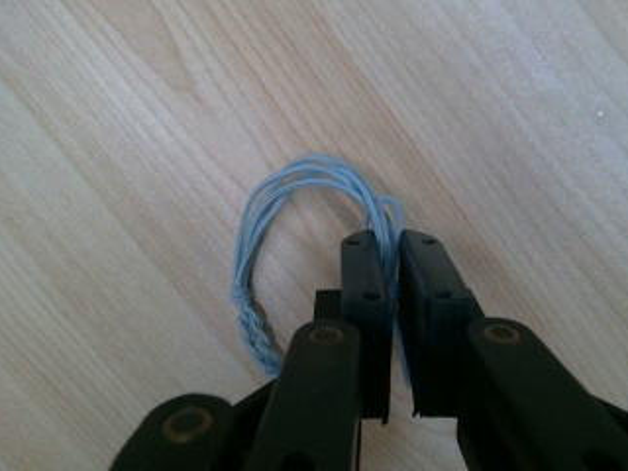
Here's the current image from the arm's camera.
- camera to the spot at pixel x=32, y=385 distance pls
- 13.2 centimeters.
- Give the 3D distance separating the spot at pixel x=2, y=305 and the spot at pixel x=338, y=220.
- 10.0 centimeters.
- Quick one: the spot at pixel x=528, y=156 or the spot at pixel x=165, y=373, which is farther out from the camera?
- The spot at pixel x=165, y=373.
